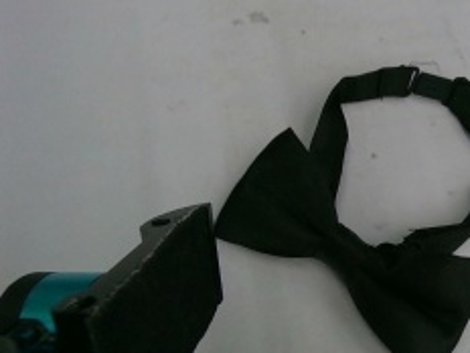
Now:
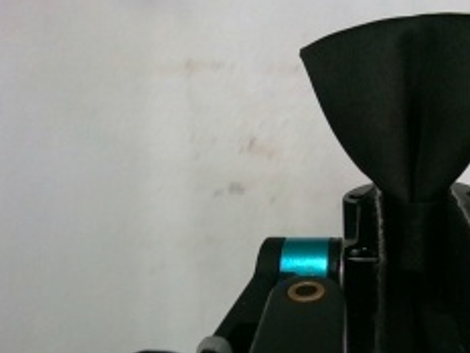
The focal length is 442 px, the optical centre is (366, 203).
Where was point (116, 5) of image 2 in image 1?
out of view
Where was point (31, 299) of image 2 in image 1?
[31, 139]
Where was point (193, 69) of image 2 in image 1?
out of view
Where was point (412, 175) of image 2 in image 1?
moved
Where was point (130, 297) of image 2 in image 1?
[150, 138]
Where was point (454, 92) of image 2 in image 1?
moved
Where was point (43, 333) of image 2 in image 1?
[53, 177]
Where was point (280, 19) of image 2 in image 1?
out of view
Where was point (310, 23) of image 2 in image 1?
out of view
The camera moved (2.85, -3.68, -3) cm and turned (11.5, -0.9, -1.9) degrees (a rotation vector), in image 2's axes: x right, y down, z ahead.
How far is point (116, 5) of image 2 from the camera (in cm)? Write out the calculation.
Same point in image 1: out of view, so can't triangulate
Estimated depth ≈ 29.6 cm
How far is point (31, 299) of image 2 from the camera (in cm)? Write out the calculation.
Same point in image 1: (31, 139)
Lens distortion: too large to triangulate
Estimated depth ≈ 19.1 cm
